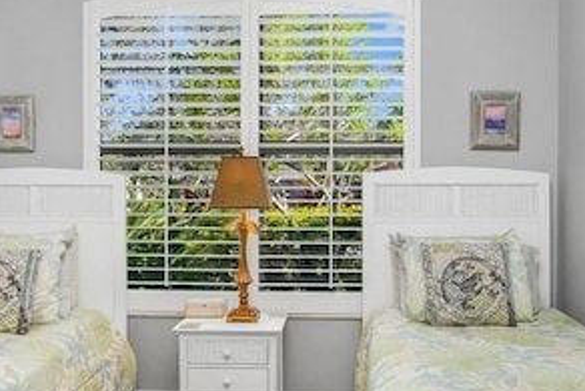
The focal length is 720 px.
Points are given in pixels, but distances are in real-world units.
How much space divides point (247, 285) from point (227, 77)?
3.54 ft

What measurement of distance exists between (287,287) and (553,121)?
5.29 ft

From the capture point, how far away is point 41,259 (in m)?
3.24

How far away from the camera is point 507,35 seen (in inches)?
144

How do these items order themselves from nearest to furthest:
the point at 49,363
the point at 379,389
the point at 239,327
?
1. the point at 379,389
2. the point at 49,363
3. the point at 239,327

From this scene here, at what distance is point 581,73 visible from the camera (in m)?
3.28

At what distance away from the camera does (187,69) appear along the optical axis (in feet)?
12.3

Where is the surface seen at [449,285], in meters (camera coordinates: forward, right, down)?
(3.14, 0.69, 0.39)

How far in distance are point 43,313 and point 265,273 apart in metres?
1.12

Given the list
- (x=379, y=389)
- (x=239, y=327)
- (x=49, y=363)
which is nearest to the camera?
(x=379, y=389)

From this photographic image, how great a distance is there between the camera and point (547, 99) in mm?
3661

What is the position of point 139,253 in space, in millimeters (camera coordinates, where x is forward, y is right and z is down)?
(3755, -794, 302)

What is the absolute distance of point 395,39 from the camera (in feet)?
12.1

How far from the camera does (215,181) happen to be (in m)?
3.58

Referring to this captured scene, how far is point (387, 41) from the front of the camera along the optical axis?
3.68m

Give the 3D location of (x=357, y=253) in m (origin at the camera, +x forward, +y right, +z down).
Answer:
(3.70, 0.34, 0.30)

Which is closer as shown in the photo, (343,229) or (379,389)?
(379,389)

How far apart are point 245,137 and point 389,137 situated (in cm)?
74

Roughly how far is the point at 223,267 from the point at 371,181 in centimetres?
88

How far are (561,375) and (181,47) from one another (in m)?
2.47

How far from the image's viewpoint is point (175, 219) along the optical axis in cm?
374

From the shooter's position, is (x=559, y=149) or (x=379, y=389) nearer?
(x=379, y=389)

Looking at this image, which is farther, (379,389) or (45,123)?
(45,123)
